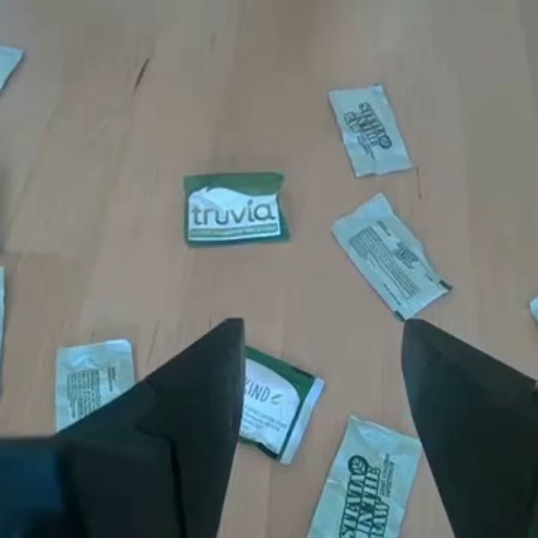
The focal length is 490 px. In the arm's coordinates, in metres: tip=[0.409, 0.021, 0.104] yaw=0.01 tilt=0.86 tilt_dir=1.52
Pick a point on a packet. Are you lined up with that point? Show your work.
Packet: pixel (278, 404)
Spot straight below the gripper: (282, 434)
Error right in the image ≈ -0.002 m
Error up in the image ≈ 0.013 m
Image right, in the arm's axes = (cos(yaw), sin(yaw)) = (cos(0.01), sin(0.01)) = (1.000, 0.010)
Image up, in the arm's axes = (-sin(yaw), cos(yaw)) = (-0.010, 1.000)
Move = error right · image right + error up · image up = -0.002 · (1.000, 0.010) + 0.013 · (-0.010, 1.000) = (-0.002, 0.013) m
Target = tip + move = (0.409, 0.021) + (-0.002, 0.013) = (0.407, 0.034) m
Distance to move = √((-0.002)² + 0.013²) = 0.013 m
Lined up (within 0.02 m)? 0.013 < 0.02, so yes
